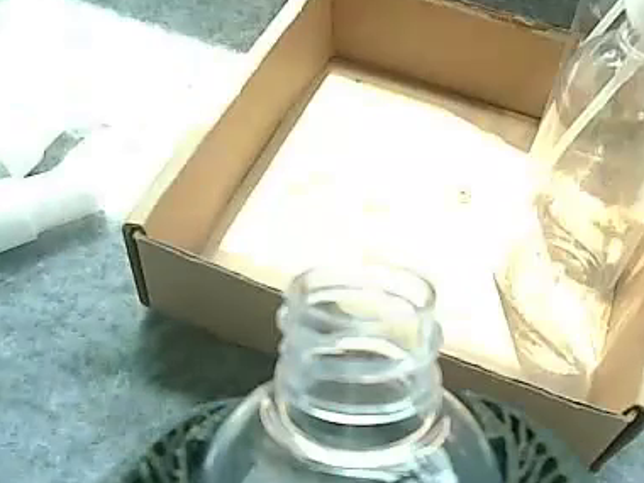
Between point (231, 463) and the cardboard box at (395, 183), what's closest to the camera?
It looks like point (231, 463) is nearer.
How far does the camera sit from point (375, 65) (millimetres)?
Its depth is about 327 millimetres.
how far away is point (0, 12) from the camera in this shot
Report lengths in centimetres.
Roughly 34.2 centimetres from the viewpoint.
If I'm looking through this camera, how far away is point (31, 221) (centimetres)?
Maybe 25.4 centimetres.
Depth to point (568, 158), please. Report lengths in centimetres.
Somewhere near 22.7 centimetres.
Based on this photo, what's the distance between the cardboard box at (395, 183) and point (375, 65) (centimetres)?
Around 6.6 centimetres.
